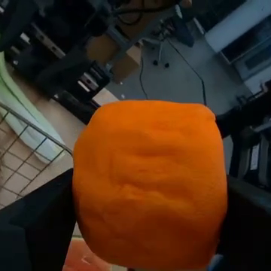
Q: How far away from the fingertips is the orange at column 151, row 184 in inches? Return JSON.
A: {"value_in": 1.0}
